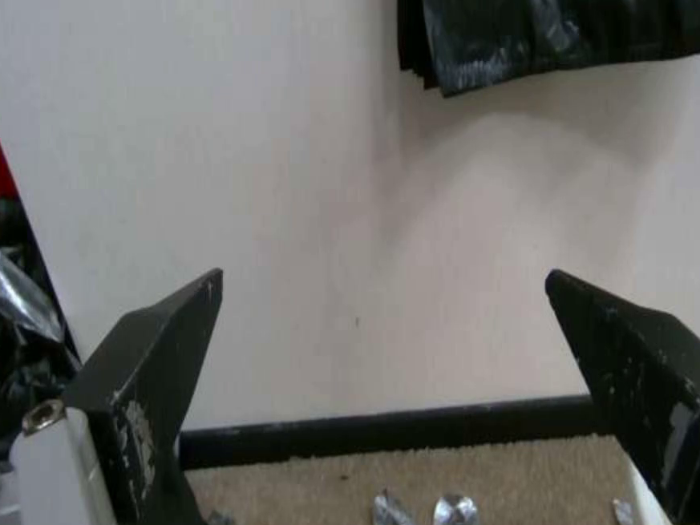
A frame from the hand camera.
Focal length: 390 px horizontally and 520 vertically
range delta pixel 571,115 minus pixel 624,22 (centimetres)	7.7
direct distance pixel 511,58–pixel 185,350 (centimetres)	34.3
camera-nearest of pixel 185,350 and pixel 58,95	pixel 185,350
camera depth of pixel 511,58 (centimetres)	34.7
